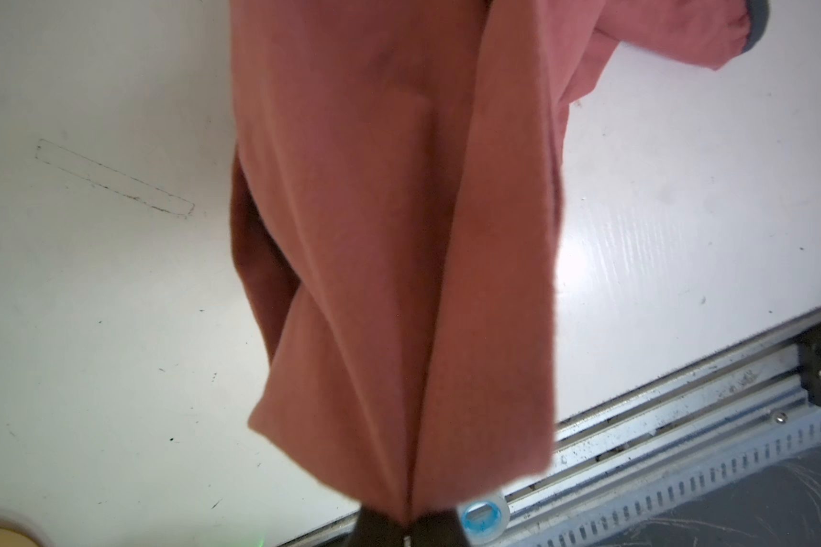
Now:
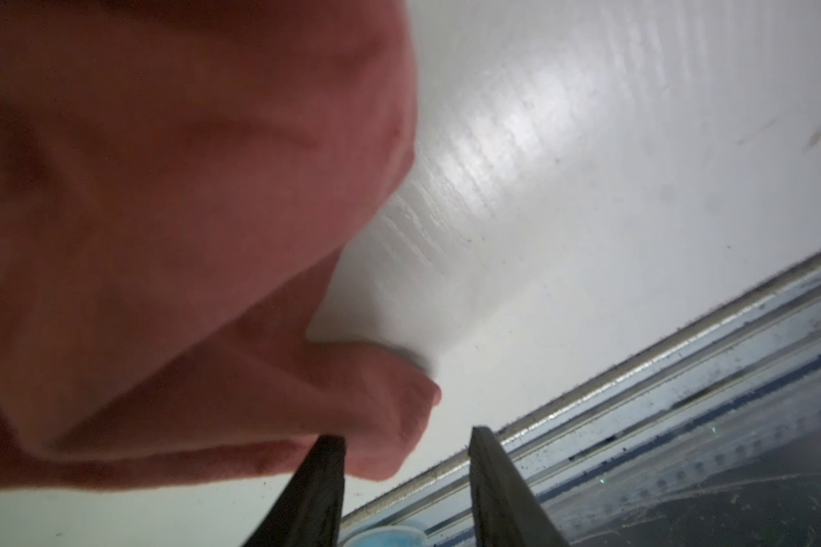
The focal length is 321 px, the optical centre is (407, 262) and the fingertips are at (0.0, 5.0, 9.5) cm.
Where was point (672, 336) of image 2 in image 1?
[655, 382]
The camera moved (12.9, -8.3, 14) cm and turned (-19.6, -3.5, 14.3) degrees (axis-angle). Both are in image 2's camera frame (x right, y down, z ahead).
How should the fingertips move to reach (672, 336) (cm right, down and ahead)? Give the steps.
In image 1: (655, 382)
Lens distortion: small
Corrected for the turn = (655, 382) rotated by (19.6, 3.5, -14.3) degrees = (687, 204)
Parallax in y = 204 - 336 = -132 px
Pixels from centre = 204 - 262 = -58 px
Depth = (focal length × move down - pixels from centre × move ahead) / parallax = (321 × (-8.3) - (-58) × 14) / (-132) = (-2664.3 - (-812)) / (-132) = -1852.3 / (-132) = 14.0 cm
Right of the camera = (x - centre x) × depth / focal length = (672 - 407) × 14.0 / 321 = 11.6 cm
Down from the camera = (y - centre y) × depth / focal length = (336 - 262) × 14.0 / 321 = 3.2 cm
From the fingertips = (right, down, depth) - fingertips = (11.6, 3.2, 14.0) - (0.0, 5.0, 9.5) = (11.6, -1.8, 4.5) cm
Is that point where the fingertips would close? no
